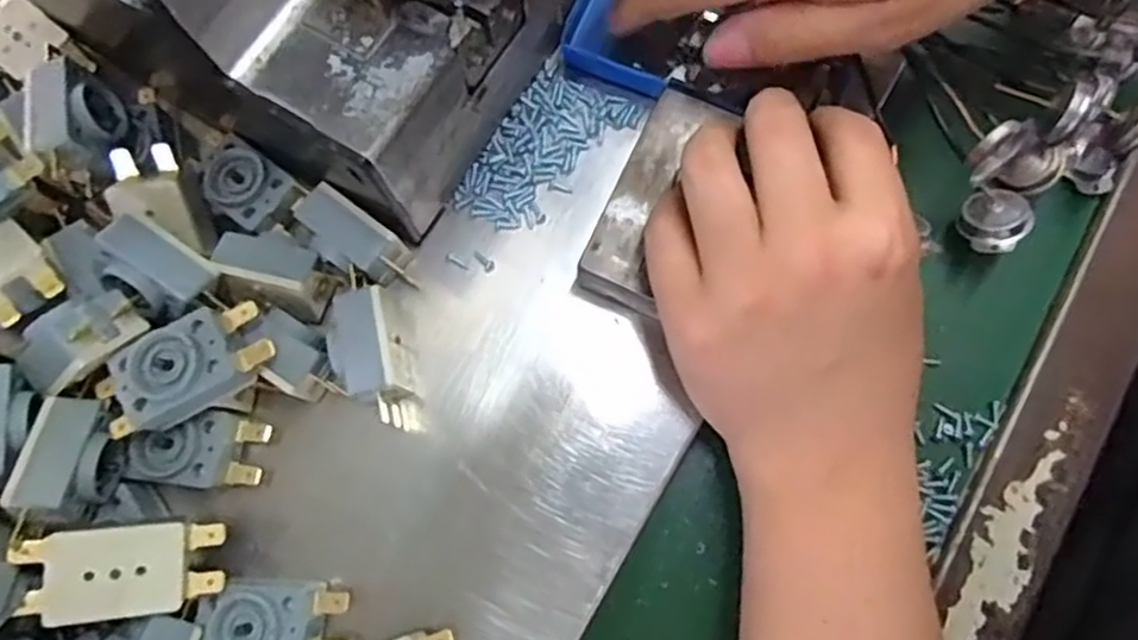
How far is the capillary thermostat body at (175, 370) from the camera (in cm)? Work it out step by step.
Edge pixels: (96, 393), (258, 316)
Actual size ≈ 5.8 cm
Apparent size = √((258 − 96)² + (393 − 316)²) = 179 px
Focal length ≈ 770 px
Distance = focal length × actual size ÷ apparent size = 770 × 5.8 ÷ 179 = 24.9 cm
